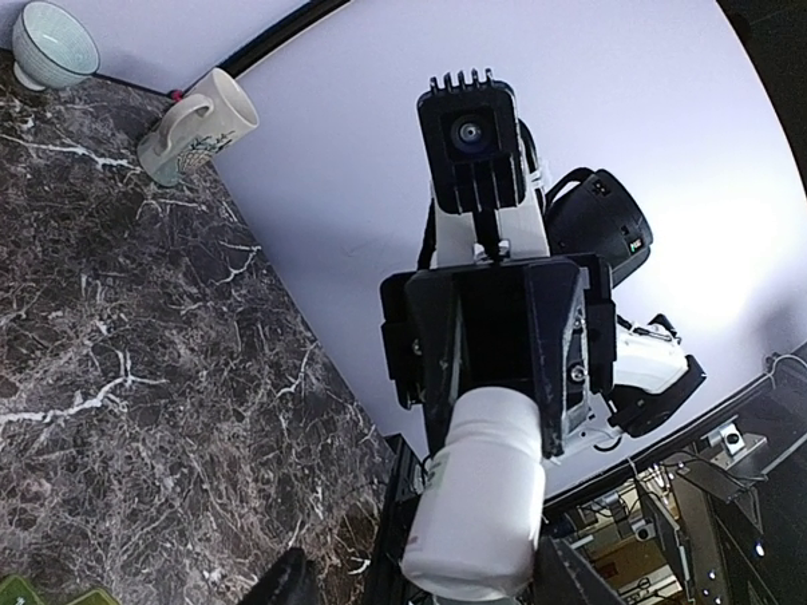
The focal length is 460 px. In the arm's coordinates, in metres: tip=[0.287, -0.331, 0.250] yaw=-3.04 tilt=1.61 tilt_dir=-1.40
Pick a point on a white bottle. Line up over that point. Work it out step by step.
White bottle: pixel (477, 522)
Where the gripper would land: (427, 566)
Error right in the image ≈ -0.007 m (measured in the arm's xy plane; from this camera angle, the point appears right of the landing spot)
Error up in the image ≈ 0.000 m
Image right, in the arm's axes = (cos(yaw), sin(yaw)) = (cos(-3.04), sin(-3.04)) = (-0.995, -0.101)
Image up, in the arm's axes = (-sin(yaw), cos(yaw)) = (0.101, -0.995)
Move = error right × image right + error up × image up = -0.007 × (-0.995, -0.101) + 0.000 × (0.101, -0.995) = (0.007, 0.001) m
New position = tip + move = (0.287, -0.331) + (0.007, 0.001) = (0.294, -0.330) m
Distance to move = √(0.007² + 0.001²) = 0.007 m
Lined up to begin with (within 0.02 m)? 0.007 < 0.02, so yes
